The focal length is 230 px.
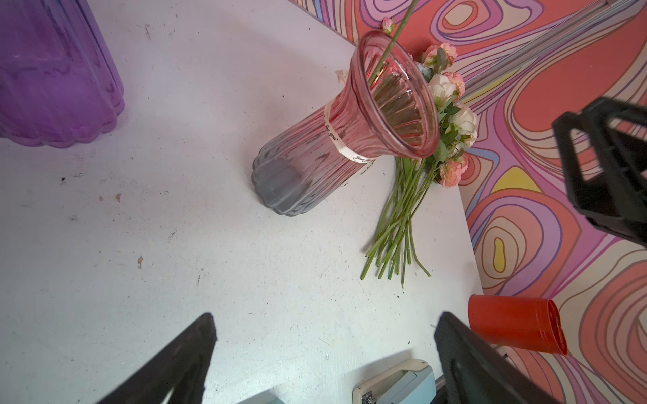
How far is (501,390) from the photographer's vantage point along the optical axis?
2.34 inches

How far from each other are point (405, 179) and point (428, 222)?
12.7 centimetres

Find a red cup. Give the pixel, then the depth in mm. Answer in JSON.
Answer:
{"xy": [518, 323], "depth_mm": 490}

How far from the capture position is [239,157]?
1.014 ft

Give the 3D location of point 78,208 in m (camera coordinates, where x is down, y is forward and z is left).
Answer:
(0.009, 0.206, 0.226)

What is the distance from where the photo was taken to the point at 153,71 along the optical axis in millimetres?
272

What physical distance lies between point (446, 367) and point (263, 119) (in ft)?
1.133

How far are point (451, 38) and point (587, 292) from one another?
67.6cm

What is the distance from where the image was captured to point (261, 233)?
0.991 ft

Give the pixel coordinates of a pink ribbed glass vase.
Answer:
[325,150]

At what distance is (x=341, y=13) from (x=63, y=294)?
642 millimetres

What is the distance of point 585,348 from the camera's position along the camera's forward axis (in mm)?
524

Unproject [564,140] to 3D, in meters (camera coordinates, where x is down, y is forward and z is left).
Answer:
(-0.049, 0.206, -0.218)

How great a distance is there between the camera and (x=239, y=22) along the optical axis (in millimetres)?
368

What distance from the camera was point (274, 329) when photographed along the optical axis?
283 millimetres

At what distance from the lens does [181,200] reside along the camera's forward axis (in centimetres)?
25.6

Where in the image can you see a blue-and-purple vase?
(52,80)

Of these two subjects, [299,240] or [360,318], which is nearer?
[299,240]

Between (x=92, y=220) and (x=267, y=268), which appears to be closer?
(x=92, y=220)

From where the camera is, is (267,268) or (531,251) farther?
(531,251)
